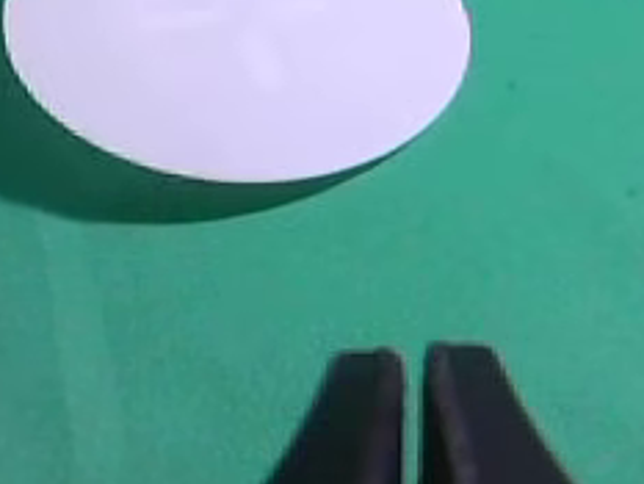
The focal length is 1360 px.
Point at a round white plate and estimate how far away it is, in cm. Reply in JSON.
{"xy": [225, 31], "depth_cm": 34.3}
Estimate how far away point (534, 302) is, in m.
0.285
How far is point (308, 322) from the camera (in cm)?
28.2
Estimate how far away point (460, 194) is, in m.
0.309
